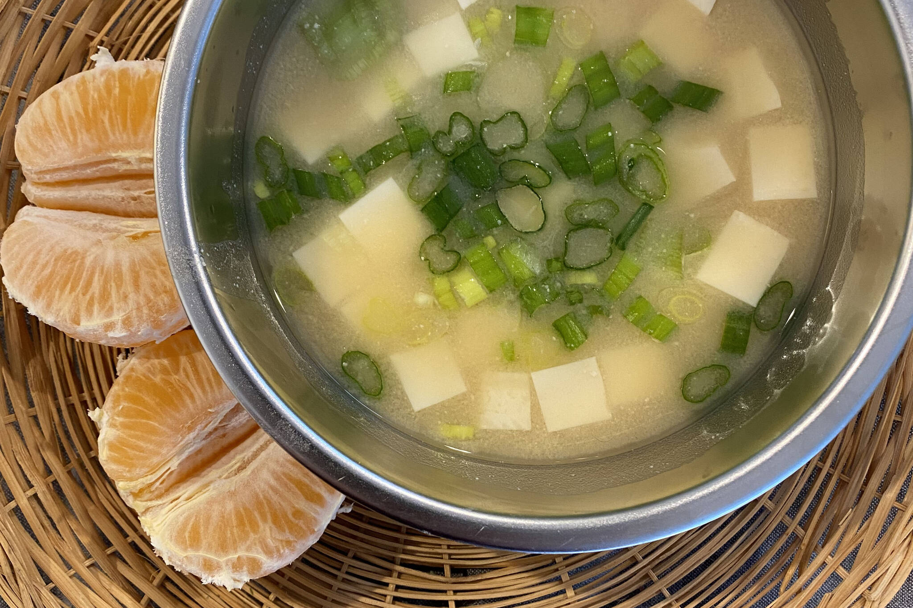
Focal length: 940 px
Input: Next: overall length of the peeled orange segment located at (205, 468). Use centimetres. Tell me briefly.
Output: That's around 5.5 cm.
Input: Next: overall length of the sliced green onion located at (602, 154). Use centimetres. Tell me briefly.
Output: That's around 1.1 cm.
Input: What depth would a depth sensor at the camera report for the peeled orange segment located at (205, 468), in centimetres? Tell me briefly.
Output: Estimated at 21.4 cm.
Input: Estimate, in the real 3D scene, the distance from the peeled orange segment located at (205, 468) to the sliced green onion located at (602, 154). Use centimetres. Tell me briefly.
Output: Roughly 11.3 cm.
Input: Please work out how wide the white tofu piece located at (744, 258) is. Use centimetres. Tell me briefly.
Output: Best guess: 1.4 cm.
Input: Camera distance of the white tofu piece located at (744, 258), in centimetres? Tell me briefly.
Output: Roughly 19.1 cm from the viewpoint.
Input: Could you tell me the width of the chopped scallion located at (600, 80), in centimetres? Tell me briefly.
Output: 0.6 cm
